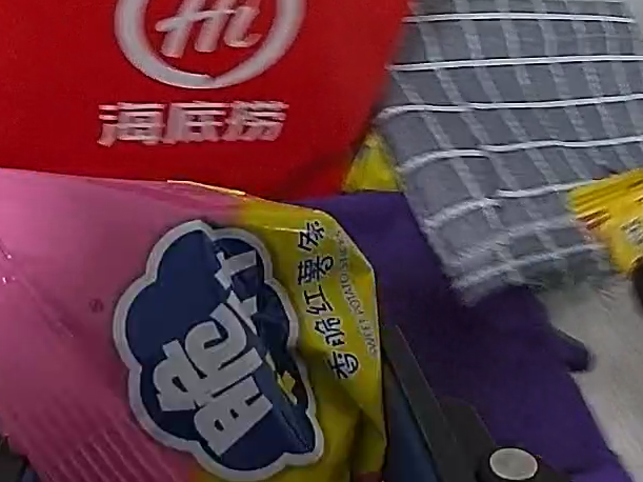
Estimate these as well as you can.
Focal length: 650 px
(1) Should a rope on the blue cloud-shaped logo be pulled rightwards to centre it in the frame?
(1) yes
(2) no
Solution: (1)
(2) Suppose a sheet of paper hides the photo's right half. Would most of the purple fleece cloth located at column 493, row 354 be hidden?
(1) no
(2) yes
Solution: (2)
